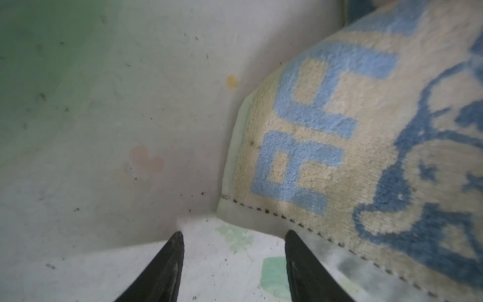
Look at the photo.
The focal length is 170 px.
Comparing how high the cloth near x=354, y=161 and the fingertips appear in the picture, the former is higher.
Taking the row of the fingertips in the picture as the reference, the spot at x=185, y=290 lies below it.
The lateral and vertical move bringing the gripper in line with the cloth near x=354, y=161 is 0.06 meters to the right and 0.05 meters up.
